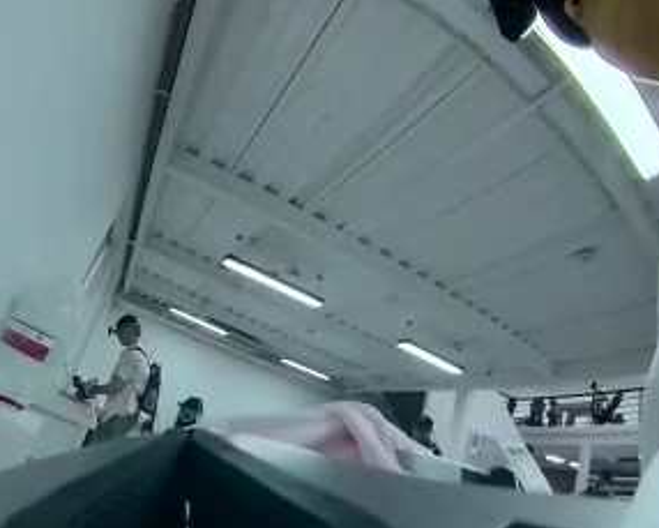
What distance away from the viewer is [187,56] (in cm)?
155.0

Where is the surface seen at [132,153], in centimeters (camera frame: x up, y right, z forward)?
(72.7, -119.5, 189.9)

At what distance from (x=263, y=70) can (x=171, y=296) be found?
413.5 cm

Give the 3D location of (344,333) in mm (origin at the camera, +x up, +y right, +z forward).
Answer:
(-956, 228, 5056)

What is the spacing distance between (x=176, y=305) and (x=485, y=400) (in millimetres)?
5008

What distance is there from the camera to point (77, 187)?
3.829 ft

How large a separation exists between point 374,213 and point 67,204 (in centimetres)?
224.6

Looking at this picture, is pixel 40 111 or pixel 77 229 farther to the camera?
pixel 77 229

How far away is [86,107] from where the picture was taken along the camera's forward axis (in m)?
0.92

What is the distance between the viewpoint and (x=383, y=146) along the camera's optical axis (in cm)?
225.7

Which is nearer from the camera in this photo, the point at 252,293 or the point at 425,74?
the point at 425,74

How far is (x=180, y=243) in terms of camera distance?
384.5 cm

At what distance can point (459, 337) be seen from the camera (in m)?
4.62

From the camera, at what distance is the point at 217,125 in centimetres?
222.0

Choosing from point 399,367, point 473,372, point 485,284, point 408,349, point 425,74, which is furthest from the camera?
point 399,367

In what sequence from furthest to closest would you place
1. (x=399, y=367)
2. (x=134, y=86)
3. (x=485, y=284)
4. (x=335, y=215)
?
(x=399, y=367) → (x=485, y=284) → (x=335, y=215) → (x=134, y=86)

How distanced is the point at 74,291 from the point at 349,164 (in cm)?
191.1

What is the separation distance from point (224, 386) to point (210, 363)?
0.44m

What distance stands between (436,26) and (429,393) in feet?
18.19

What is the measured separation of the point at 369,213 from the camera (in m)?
2.89

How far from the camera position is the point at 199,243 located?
377.0 cm

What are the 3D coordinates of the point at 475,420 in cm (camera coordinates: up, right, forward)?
(-232.7, 236.1, 546.5)

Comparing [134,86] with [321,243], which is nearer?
[134,86]
